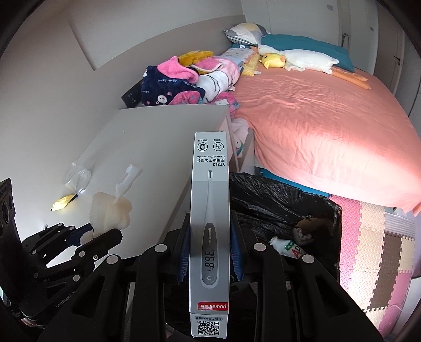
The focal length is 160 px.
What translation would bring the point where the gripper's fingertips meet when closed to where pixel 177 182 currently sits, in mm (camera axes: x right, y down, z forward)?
(-63, -28, 169)

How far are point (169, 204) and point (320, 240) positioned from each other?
1.314 feet

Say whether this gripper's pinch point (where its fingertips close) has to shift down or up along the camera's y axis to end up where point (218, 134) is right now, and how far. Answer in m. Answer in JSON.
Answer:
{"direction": "up", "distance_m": 0.071}

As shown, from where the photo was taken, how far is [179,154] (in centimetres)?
33.3

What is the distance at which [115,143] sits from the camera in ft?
1.409

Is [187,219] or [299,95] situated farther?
[299,95]

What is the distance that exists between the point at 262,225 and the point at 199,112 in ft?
1.228

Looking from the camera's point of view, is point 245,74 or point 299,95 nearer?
point 299,95

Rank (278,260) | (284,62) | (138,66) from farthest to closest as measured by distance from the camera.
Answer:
(284,62), (138,66), (278,260)

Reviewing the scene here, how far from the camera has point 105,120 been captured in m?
0.534

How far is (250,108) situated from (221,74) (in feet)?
0.819

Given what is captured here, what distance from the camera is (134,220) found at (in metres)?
0.273

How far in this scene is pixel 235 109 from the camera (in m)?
0.762

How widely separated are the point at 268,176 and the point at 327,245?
2.726ft

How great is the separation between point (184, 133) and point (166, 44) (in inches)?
29.35

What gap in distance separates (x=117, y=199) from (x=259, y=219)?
42.1 centimetres

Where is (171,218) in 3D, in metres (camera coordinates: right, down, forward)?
(-0.067, 0.071, 0.266)

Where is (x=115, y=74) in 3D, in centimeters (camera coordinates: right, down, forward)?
(-40.1, -43.5, 49.2)

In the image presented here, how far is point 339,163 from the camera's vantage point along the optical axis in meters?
0.651

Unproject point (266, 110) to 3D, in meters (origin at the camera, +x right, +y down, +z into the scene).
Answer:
(0.296, -0.352, 0.766)

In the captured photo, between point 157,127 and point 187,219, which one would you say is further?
point 157,127

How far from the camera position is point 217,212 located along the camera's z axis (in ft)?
0.348

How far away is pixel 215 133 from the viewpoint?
0.128 metres

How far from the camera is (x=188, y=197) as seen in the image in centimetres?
30.5

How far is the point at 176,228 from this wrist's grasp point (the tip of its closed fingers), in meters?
0.173

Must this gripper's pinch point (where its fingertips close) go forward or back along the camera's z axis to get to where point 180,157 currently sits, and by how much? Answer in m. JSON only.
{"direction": "forward", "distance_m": 0.198}

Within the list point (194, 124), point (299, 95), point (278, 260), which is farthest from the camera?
point (299, 95)
